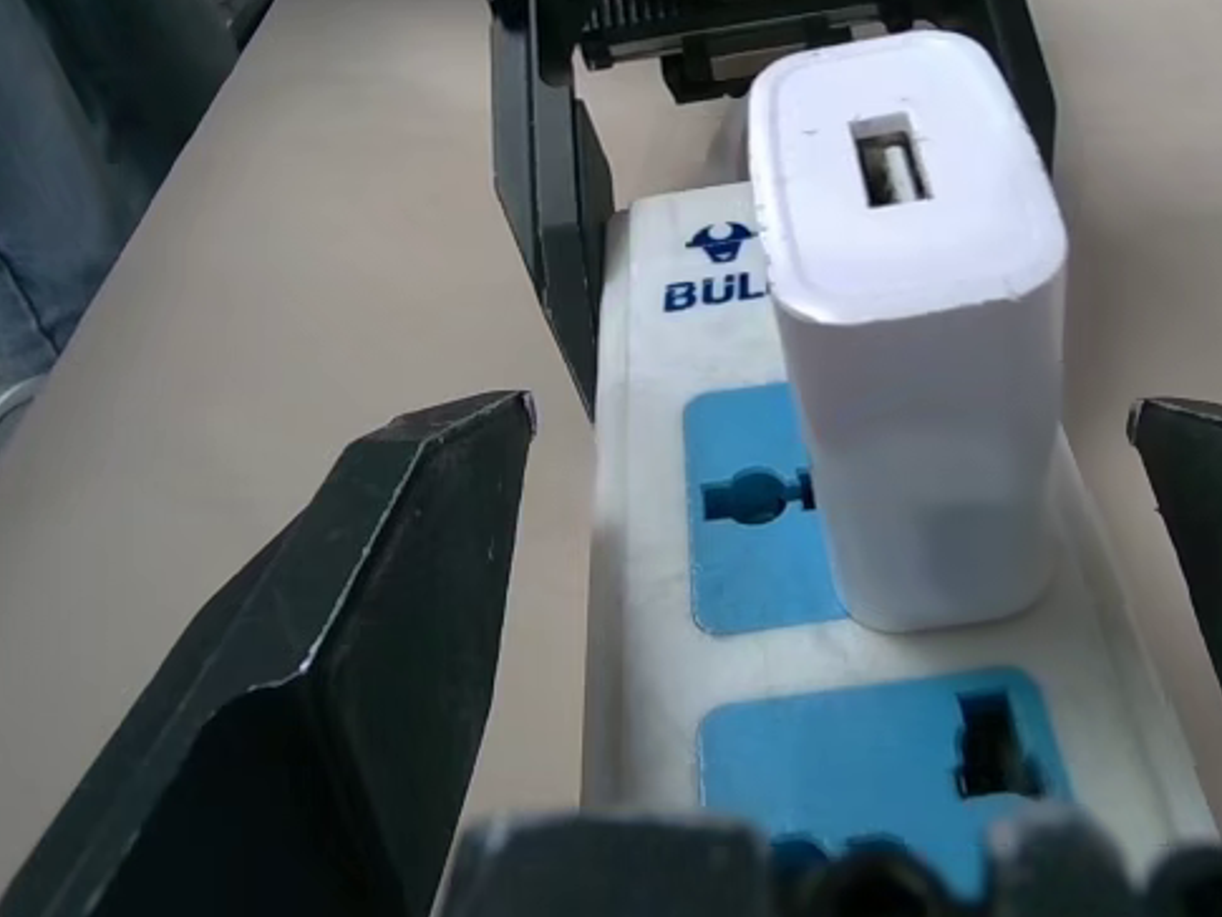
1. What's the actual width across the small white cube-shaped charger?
0.8 in
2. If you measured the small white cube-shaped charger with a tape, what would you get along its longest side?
2.2 in
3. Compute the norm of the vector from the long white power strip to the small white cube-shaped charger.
1.6 in
